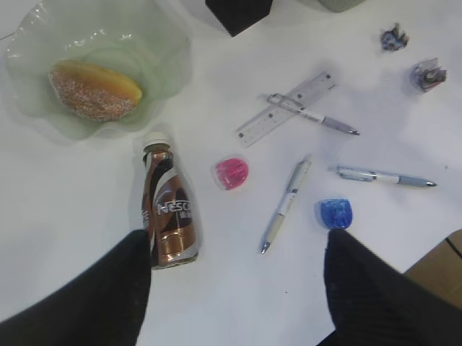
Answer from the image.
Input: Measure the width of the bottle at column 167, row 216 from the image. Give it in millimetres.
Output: Approx. 52 mm
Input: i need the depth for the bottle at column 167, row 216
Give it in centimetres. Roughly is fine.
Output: Approx. 40 cm
